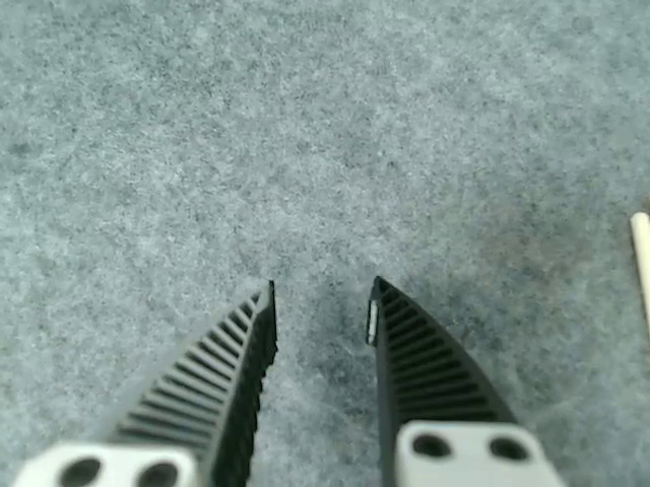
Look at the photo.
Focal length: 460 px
The photo places the surface at (494,284) at a depth of 16.2 cm.
distance from the surface at (146,248) to the surface at (626,338) is roughly 17.0 cm
In this image, the depth of the surface at (609,236) is roughly 16.6 cm.
The surface at (146,248) lies at roughly 16.1 cm from the camera.
From the viewpoint of this photo, the surface at (626,338) is 16.0 cm away.
